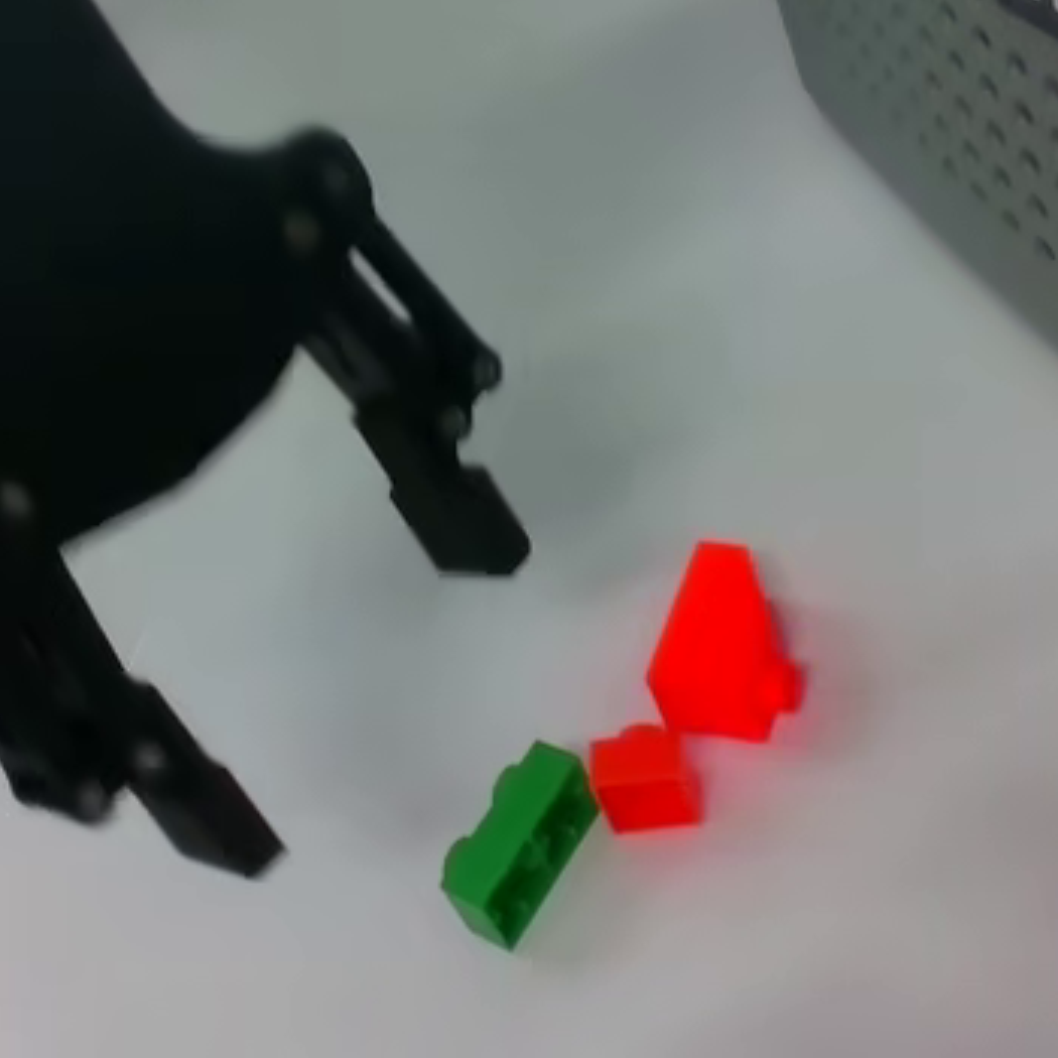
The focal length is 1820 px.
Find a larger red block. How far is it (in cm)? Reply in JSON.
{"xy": [720, 645], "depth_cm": 31.2}
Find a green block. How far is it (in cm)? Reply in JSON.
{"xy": [521, 841], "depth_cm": 30.1}
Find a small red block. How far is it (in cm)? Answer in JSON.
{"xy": [645, 775], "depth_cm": 30.1}
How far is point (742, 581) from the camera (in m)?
0.319
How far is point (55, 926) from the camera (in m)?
0.343
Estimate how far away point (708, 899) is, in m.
0.297
